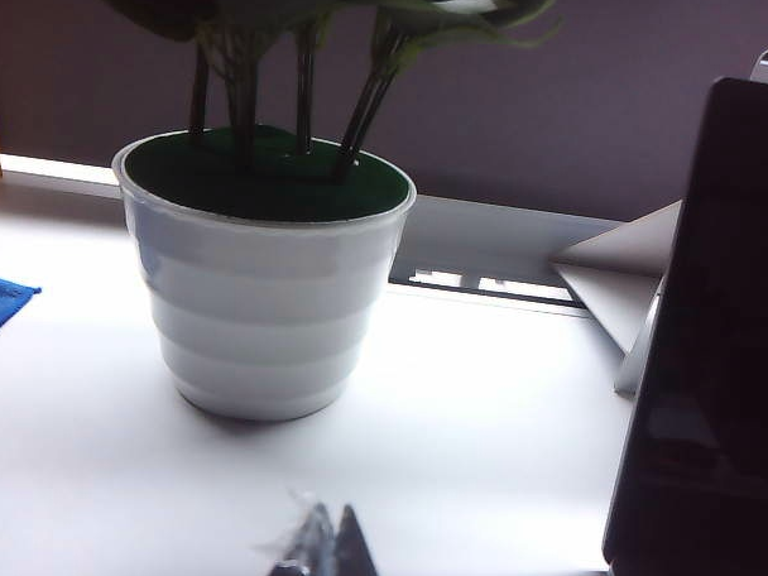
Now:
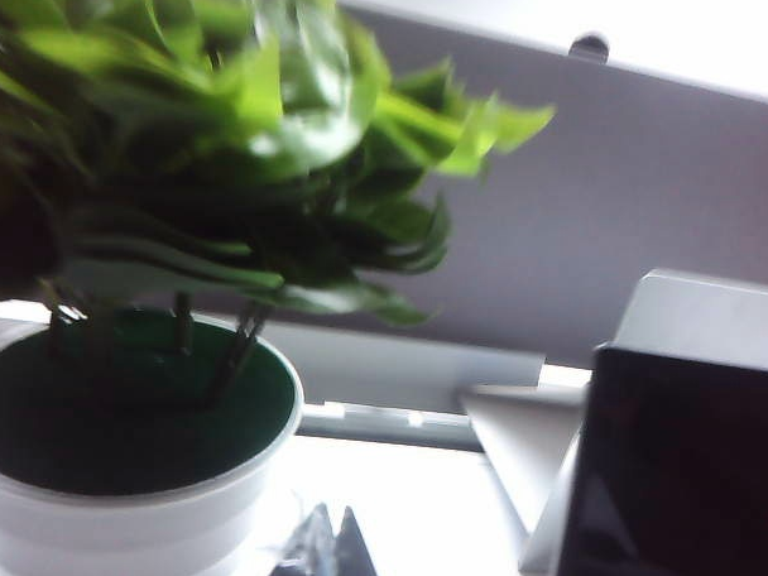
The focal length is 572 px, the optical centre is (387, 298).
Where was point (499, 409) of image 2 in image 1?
[592, 272]
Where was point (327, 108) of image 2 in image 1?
out of view
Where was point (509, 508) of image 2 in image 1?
[603, 344]
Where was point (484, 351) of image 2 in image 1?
[577, 217]
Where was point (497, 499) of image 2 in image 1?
[591, 337]
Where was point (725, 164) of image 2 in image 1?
out of view
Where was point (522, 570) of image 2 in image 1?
[617, 390]
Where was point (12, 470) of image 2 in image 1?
[179, 200]
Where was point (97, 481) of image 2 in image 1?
[250, 211]
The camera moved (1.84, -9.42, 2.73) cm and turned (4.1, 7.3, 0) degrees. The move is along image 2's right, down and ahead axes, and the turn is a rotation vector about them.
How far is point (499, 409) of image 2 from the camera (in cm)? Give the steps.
In image 1: (592, 272)
Lens distortion: small
Without the rotation = (592, 272) rotated by (-4.1, -7.3, 0) degrees = (513, 313)
Shift in y = 313 - 409 = -96 px
Pixels from centre = 313 - 298 = 15 px
Depth = (focal length * move down - pixels from centre * move ahead) / shift = (572 * (-9.42) - 15 * 2.73) / (-96) = (-5388.24 - 40.95) / (-96) = -5429.19 / (-96) = 56.6 cm
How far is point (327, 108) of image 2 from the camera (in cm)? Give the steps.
In image 1: out of view, so can't triangulate
Estimated depth ~ 18.8 cm
